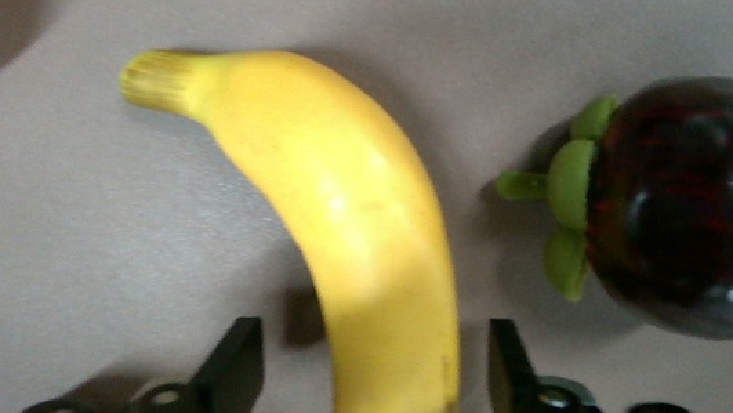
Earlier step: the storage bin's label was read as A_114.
Which is closer to the end-of-arm tool, the dark mangosteen at 707,207 or the banana at 348,207?
=> the banana
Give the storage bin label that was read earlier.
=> A_114
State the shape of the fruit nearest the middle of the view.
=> It is long and curved, with a narrow stem end.
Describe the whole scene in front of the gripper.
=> A yellow banana lies on a plain greyish surface, extending down between the two black gripper jaws. To its right is a dark reddish mangosteen with a green stem and cap, partly cut off by the edge of the photo.
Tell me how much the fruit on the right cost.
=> I can't tell its price from the photo.
